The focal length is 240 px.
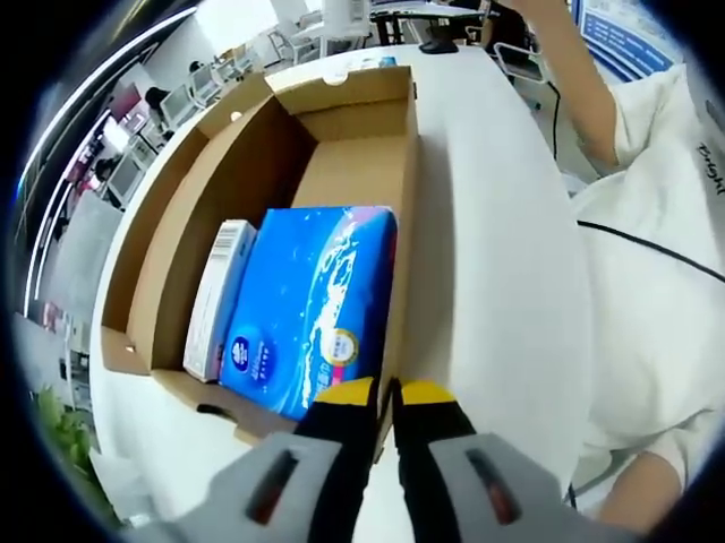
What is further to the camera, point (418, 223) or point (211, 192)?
point (418, 223)

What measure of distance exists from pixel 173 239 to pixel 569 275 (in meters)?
0.329

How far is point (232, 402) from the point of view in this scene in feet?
0.340

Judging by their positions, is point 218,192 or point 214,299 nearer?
point 214,299

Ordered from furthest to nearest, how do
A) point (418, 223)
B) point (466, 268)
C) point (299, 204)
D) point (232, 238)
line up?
point (299, 204)
point (418, 223)
point (466, 268)
point (232, 238)

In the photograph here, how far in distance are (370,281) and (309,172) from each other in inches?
7.17

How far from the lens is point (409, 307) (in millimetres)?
179

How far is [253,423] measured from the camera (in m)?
0.088

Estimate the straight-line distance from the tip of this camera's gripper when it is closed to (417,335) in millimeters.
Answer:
56

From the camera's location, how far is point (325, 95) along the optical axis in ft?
0.640

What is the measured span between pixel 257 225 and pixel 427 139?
20.7cm

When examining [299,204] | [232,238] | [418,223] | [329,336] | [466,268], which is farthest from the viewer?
[299,204]

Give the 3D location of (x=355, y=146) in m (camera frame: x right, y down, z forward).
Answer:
(-0.027, -0.149, 0.249)

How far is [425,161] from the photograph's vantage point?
22.9 centimetres

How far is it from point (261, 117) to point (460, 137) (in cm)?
22.2

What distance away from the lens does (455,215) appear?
20.0cm

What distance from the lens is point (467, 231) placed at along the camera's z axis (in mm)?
192

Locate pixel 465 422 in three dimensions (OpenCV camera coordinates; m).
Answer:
(0.029, 0.050, 0.066)

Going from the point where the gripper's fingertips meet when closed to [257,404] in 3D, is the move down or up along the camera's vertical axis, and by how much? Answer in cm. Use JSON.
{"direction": "down", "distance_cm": 2.4}

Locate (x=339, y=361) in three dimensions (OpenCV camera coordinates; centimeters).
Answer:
(-2.0, 4.3, 11.3)

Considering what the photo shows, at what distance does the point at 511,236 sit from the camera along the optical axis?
0.183 meters

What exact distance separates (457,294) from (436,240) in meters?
0.049

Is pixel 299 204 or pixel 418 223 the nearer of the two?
pixel 418 223

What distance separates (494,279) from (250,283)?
178 millimetres

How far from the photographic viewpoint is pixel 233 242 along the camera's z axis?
146 mm

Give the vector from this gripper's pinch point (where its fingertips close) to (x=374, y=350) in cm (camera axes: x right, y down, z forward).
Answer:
(0.0, -0.9, 0.2)

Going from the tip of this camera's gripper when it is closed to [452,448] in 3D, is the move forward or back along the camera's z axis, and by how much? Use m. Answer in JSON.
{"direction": "back", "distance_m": 0.070}
